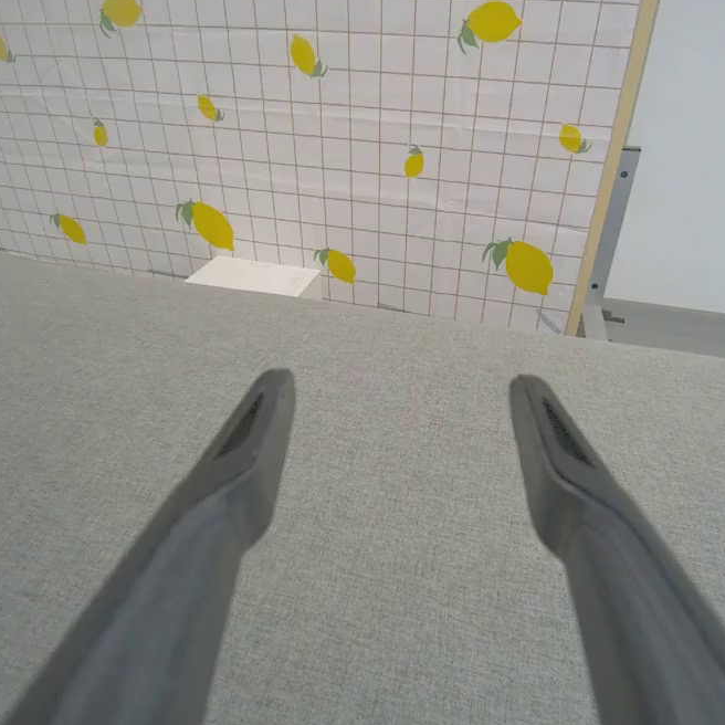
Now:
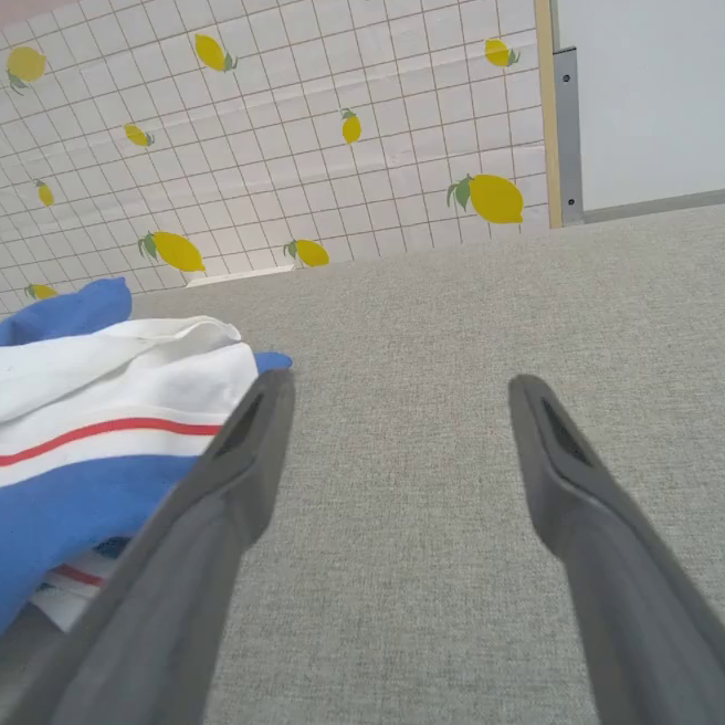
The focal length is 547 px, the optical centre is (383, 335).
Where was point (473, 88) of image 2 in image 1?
[538, 163]
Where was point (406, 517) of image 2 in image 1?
[429, 610]
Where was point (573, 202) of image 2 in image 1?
[596, 287]
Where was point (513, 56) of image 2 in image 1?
[584, 146]
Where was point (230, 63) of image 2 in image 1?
[319, 71]
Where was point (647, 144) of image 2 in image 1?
[678, 254]
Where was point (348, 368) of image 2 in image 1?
[391, 439]
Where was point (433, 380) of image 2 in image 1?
[468, 477]
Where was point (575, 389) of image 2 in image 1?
hidden
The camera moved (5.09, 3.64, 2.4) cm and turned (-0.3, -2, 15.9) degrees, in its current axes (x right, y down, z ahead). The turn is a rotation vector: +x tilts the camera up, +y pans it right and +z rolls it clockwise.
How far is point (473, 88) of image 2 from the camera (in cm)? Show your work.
Same point in image 1: (538, 163)
Lens distortion: small
Corrected for the turn = (538, 163) rotated by (0.3, 2, -15.9) degrees = (505, 119)
Shift in x = 505 - 473 = 32 px
Pixels from centre = 505 - 383 = 122 px
Depth = (focal length · move right - pixels from centre · move ahead) / shift = (547 · 5.09 - 122 · 2.4) / 32 = (2784.23 - 292.8) / 32 = 2491.43 / 32 = 77.9 cm
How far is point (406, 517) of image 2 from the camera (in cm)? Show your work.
Same point in image 1: (429, 610)
Lens distortion: small
Corrected for the turn = (429, 610) rotated by (0.3, 2, -15.9) degrees = (521, 582)
Shift in x = 521 - 406 = 115 px
Pixels from centre = 521 - 383 = 138 px
Depth = (focal length · move right - pixels from centre · move ahead) / shift = (547 · 5.09 - 138 · 2.4) / 115 = (2784.23 - 331.2) / 115 = 2453.03 / 115 = 21.3 cm
